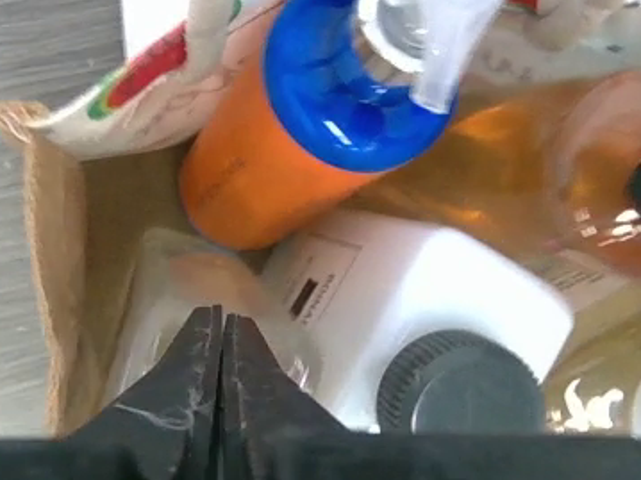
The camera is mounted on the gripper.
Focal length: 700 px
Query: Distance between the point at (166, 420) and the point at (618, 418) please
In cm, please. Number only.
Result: 14
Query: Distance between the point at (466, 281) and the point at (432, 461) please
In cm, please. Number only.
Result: 14
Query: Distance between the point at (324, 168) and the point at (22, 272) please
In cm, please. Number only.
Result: 18
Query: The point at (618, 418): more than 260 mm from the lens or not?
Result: no
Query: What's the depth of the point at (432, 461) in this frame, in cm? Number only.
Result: 4
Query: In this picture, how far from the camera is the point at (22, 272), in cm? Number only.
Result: 30
